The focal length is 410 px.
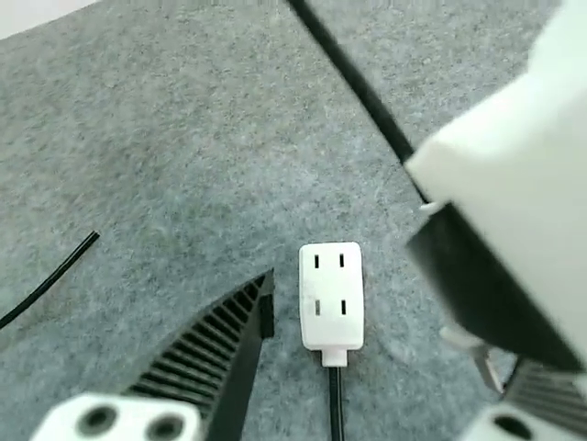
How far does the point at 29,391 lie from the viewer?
0.724 feet

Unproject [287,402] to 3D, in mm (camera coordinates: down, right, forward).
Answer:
(84, -3, 192)

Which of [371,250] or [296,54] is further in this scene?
[296,54]

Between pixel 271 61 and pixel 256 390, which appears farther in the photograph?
pixel 271 61

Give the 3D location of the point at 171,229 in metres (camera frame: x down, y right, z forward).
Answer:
(0.005, -0.072, 0.246)

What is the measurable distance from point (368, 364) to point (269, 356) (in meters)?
0.05

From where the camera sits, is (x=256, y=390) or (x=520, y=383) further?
(x=256, y=390)

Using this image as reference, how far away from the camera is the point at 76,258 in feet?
0.82

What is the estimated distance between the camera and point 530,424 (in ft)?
0.23

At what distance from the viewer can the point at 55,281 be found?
0.810 feet

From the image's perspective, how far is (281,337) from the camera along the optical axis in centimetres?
20.5

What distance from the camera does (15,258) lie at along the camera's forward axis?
26.1 centimetres

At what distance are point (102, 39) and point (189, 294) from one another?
9.38 inches

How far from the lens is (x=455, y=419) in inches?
6.93

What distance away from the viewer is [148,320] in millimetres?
224

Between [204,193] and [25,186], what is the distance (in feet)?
0.44

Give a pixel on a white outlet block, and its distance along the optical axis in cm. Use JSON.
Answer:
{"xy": [329, 297], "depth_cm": 18.9}

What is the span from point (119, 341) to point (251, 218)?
0.316 feet
